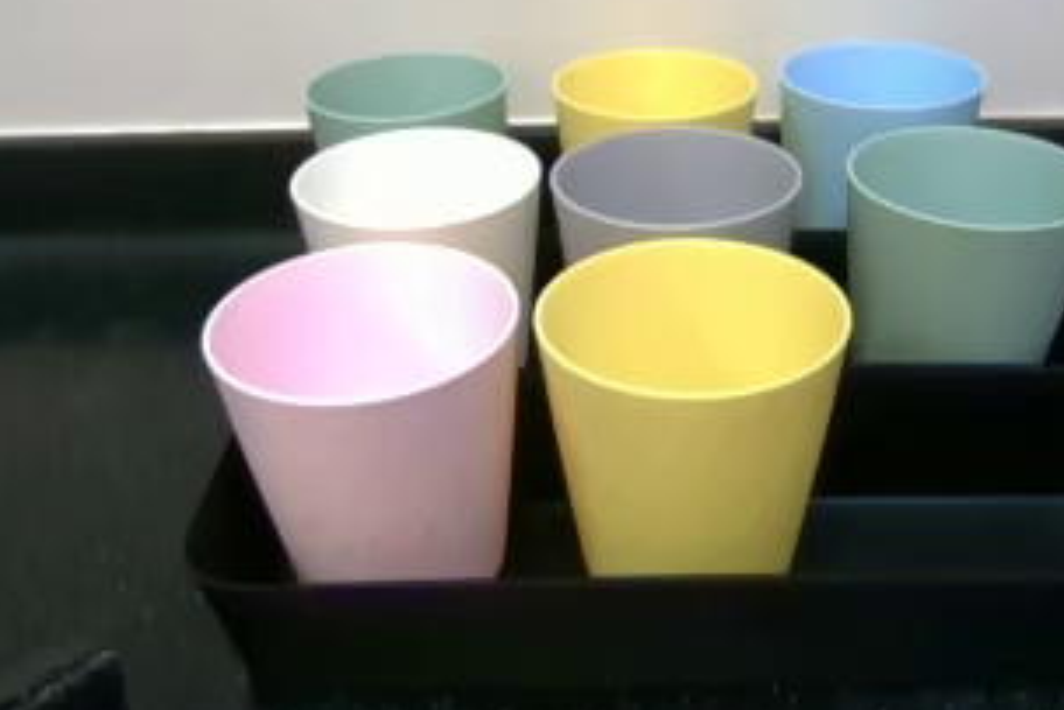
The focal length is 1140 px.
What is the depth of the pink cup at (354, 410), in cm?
27.0
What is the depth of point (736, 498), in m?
0.27
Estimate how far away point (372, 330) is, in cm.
30.9
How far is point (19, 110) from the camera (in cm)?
51.4
